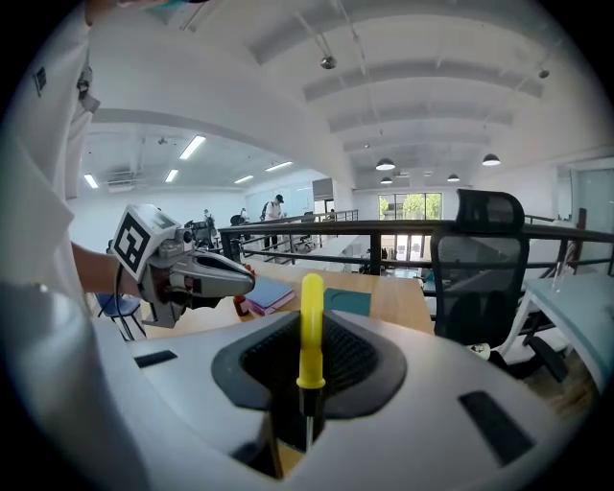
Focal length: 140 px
Q1. Depth of pixel (406, 326) from the viewer? No need to be exact.
A1. 34 cm or so.

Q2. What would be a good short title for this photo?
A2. Gripper's view of a bright office

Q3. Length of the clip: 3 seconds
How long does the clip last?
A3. The clip lasts 3 seconds.

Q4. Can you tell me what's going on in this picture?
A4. A wide-angle view from a gripper shows a bright, white-walled workspace with desks, a black mesh office chair, a dark railing and another handheld device on the left.

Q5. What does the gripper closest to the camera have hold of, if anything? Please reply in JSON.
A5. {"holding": "a tool with a yellow handle"}

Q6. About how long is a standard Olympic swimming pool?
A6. An Olympic swimming pool is 50 metres long.

Q7. I want to know how far the yellow handle at (312, 327) is from the camera. No need to be exact.
A7. About 10 cm from the camera.

Q8. What's the distance to pixel (327, 224) from the camera position? No need to be exact.
A8. 86 cm from the camera.

